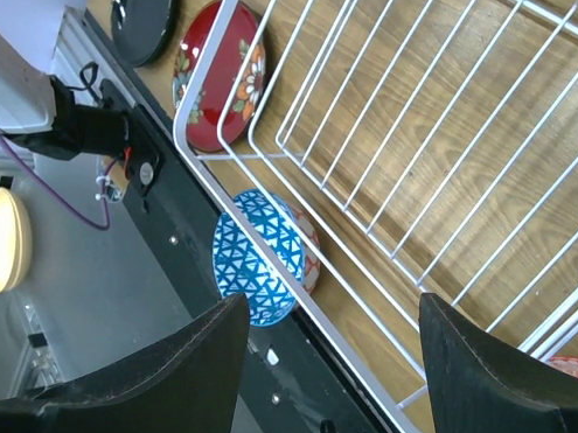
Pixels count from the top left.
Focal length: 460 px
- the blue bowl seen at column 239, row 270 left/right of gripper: left
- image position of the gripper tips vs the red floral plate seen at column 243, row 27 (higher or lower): lower
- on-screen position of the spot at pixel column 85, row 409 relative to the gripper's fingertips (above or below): below
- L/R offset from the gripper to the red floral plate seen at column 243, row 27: left 10.1 cm
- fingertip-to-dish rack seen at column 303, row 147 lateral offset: left 3.8 cm
